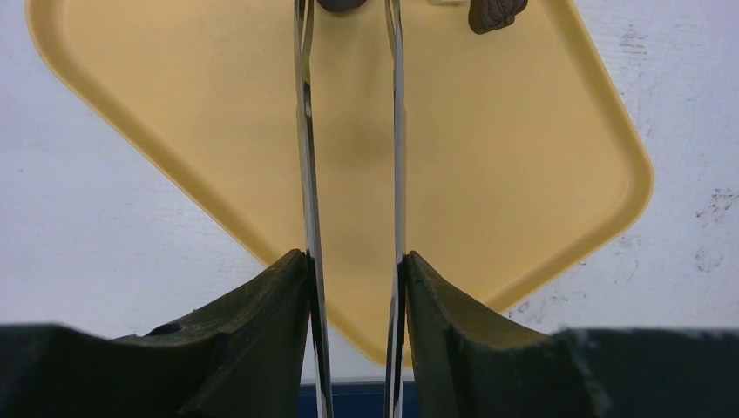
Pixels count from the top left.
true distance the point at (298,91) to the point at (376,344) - 18.3 centimeters
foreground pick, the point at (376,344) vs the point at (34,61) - The point at (34,61)
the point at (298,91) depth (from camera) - 20.3 centimeters
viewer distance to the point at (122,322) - 25.4 centimeters
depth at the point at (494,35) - 20.3 centimeters
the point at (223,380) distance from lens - 6.2 centimeters
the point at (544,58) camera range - 21.0 centimeters
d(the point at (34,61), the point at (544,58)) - 27.0 centimeters
